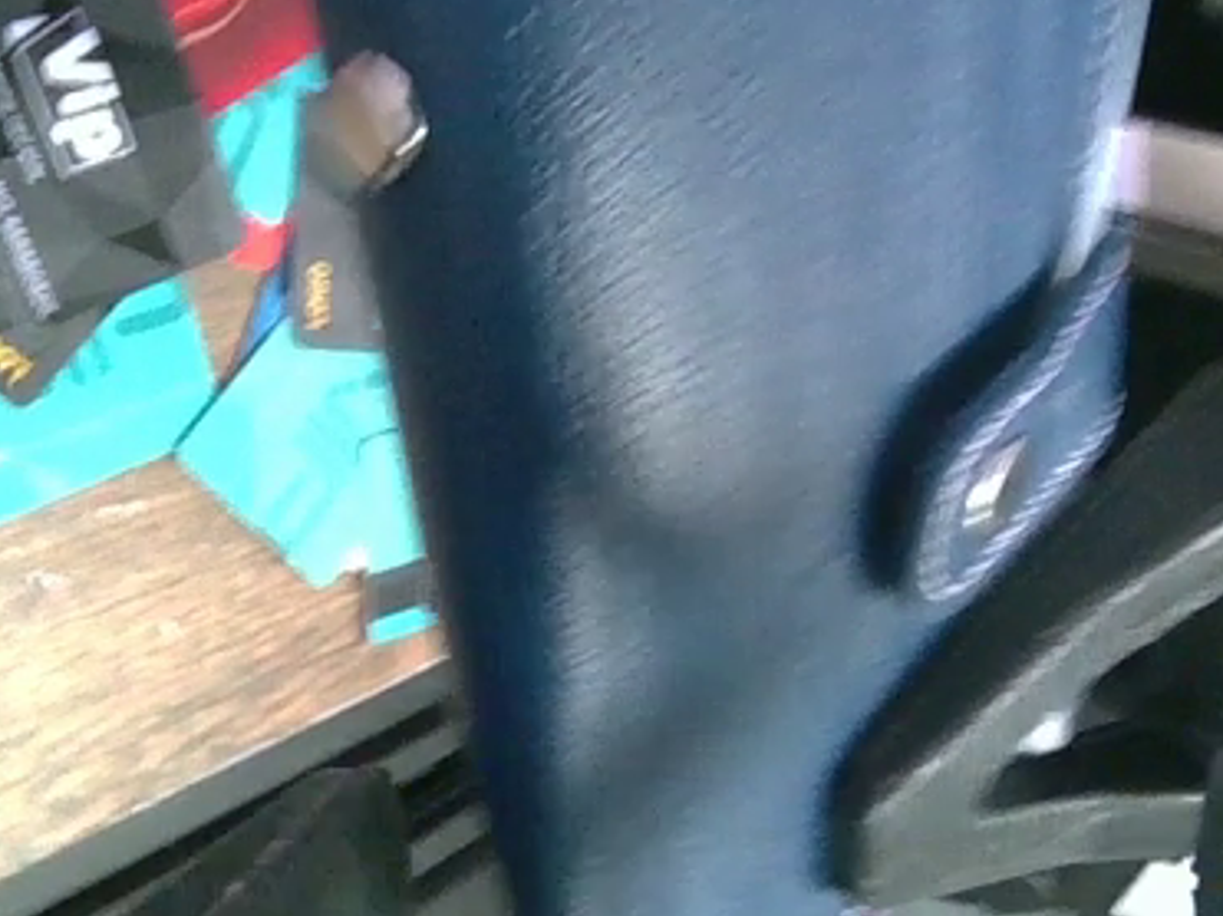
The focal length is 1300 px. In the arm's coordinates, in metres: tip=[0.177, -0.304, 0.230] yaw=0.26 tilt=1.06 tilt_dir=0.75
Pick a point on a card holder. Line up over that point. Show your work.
Card holder: at (749, 265)
Where the gripper would land: (676, 808)
Offset right in the image ≈ -0.007 m (as if seen from straight overhead; perspective puts the point's pixel right of the landing spot)
Offset up in the image ≈ 0.042 m
Image right, in the arm's axes = (cos(yaw), sin(yaw)) = (cos(0.26), sin(0.26)) = (0.966, 0.257)
Image up, in the arm's axes = (-sin(yaw), cos(yaw)) = (-0.257, 0.966)
Move = offset right · image right + offset up · image up = -0.007 · (0.966, 0.257) + 0.042 · (-0.257, 0.966) = (-0.018, 0.039) m
New position = tip + move = (0.177, -0.304) + (-0.018, 0.039) = (0.159, -0.265) m
Distance to move = √((-0.018)² + 0.039²) = 0.043 m
Lined up before moving (within 0.02 m)? 0.043 ≥ 0.02, so no
